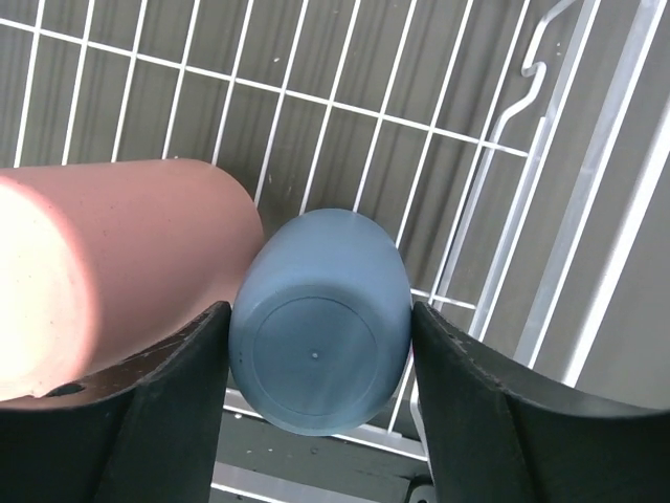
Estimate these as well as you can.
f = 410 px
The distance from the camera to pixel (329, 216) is eighteen centimetres.
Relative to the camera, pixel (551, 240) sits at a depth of twenty-six centimetres.
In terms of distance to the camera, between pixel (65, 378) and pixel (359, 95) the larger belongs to pixel (359, 95).
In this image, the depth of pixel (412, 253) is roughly twenty-six centimetres.
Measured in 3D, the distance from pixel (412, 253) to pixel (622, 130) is fifteen centimetres.
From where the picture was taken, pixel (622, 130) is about twenty-five centimetres away.
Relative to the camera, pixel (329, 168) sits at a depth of twenty-six centimetres.
